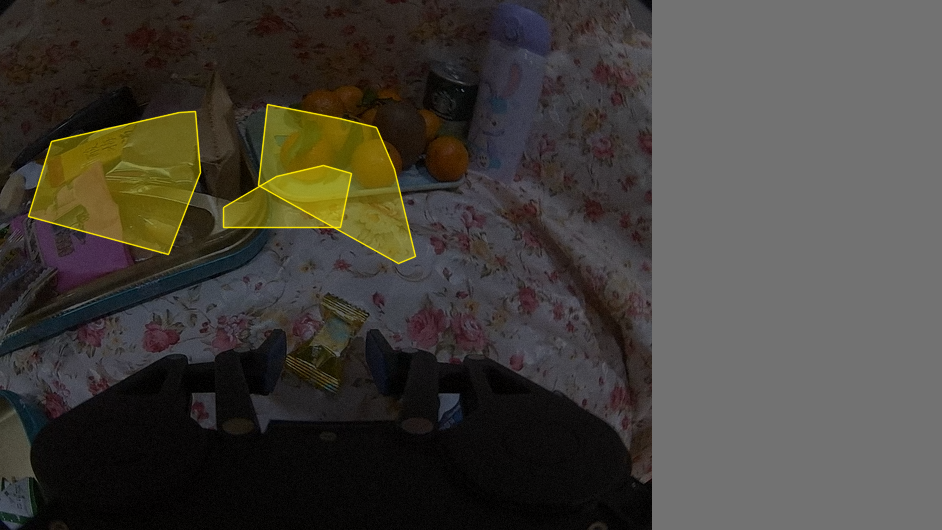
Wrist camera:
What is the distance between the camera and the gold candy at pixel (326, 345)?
Approximately 163 millimetres
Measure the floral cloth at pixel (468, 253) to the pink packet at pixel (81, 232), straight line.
Approximately 274 millimetres
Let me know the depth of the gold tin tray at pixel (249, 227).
Approximately 180 millimetres
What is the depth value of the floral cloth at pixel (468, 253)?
Approximately 219 millimetres
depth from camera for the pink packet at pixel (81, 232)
Approximately 143 millimetres
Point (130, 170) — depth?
Approximately 160 millimetres
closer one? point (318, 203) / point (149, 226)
Point (149, 226)
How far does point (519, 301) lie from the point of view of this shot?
Approximately 208 millimetres
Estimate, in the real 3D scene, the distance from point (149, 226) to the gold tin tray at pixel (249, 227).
Approximately 69 millimetres
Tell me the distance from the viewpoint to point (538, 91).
Approximately 201 millimetres
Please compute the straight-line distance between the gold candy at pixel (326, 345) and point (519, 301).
Approximately 161 millimetres
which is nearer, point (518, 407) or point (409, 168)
Point (518, 407)
